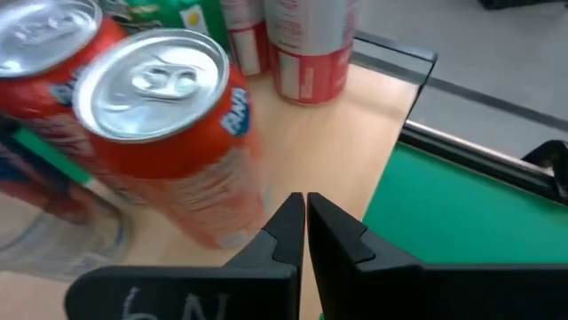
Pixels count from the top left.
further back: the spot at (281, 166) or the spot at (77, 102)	The spot at (281, 166).
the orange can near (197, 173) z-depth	10.9 centimetres.
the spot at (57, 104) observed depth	11.6 centimetres.
